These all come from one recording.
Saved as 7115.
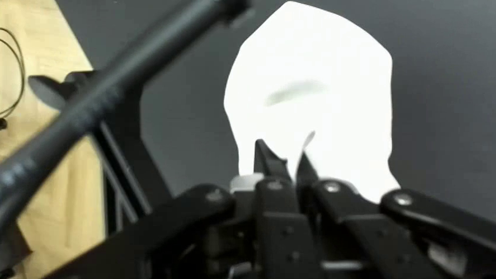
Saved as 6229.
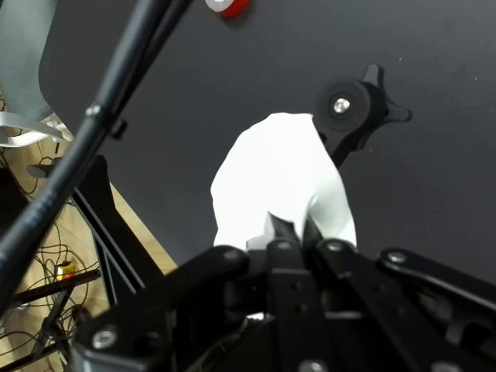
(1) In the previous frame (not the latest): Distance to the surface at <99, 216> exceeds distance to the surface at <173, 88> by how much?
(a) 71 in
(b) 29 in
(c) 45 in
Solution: c
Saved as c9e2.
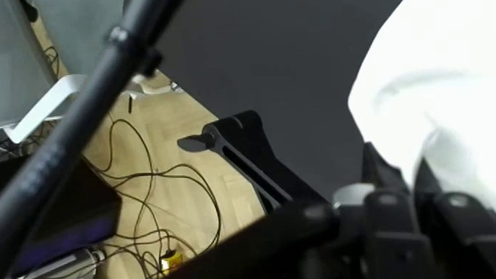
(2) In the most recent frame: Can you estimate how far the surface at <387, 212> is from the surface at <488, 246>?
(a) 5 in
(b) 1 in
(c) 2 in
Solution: b
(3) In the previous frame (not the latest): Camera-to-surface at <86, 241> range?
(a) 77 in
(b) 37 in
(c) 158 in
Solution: a
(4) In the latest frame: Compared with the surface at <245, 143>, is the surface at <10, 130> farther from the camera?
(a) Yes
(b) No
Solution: a
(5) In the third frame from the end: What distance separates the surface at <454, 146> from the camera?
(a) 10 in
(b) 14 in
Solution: b
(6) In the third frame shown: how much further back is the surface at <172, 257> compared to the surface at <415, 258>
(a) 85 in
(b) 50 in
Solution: a
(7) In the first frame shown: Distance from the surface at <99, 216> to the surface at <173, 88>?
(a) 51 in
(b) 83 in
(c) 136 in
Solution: a
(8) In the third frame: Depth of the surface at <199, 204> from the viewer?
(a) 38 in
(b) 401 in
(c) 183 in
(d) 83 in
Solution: d
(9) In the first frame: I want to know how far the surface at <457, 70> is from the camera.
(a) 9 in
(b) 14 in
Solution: b
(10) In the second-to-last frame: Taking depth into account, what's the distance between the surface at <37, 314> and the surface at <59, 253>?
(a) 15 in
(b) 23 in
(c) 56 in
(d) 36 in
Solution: a
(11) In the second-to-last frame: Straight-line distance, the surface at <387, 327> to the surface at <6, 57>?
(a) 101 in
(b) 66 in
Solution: b
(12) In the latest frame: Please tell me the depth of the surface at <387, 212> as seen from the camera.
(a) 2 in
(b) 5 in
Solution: b
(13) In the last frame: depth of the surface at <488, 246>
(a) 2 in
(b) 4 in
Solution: b
